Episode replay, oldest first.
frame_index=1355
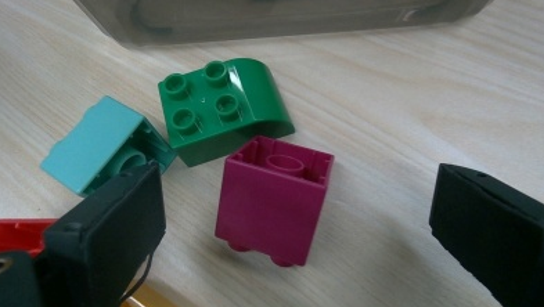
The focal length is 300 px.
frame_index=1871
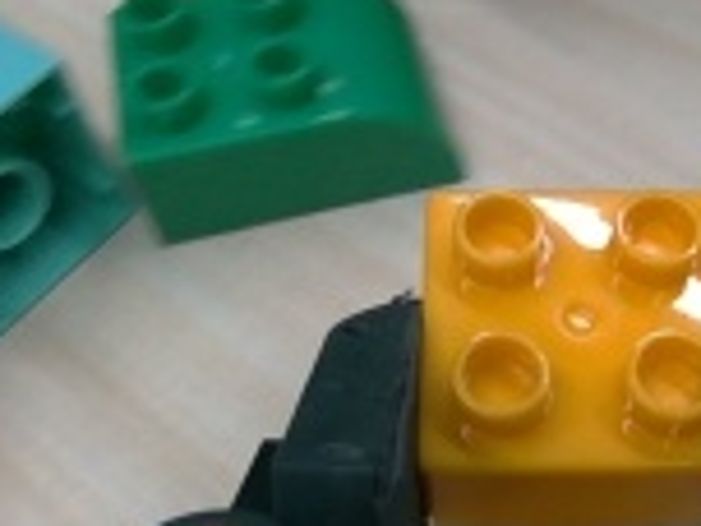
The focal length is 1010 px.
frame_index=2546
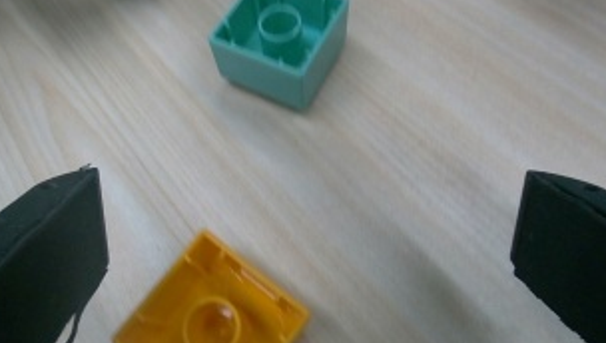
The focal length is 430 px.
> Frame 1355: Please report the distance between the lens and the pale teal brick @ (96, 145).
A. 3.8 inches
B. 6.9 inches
A
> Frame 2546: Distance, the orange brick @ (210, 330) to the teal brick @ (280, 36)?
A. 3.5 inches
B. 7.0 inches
A
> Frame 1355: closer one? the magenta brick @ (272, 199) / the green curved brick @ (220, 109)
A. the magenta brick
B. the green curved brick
A
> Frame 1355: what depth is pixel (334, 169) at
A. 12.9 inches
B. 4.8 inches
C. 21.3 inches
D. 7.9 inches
B
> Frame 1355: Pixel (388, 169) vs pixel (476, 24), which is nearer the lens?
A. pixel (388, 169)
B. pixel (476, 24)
A
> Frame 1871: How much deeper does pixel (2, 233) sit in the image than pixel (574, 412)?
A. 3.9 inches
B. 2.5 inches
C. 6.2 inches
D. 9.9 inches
B
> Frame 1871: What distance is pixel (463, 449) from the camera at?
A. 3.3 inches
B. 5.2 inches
A
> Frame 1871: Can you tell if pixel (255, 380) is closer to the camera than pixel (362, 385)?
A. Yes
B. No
B
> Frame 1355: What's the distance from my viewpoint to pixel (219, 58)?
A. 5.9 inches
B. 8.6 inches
A
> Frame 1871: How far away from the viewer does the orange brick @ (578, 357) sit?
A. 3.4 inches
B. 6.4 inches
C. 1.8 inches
A
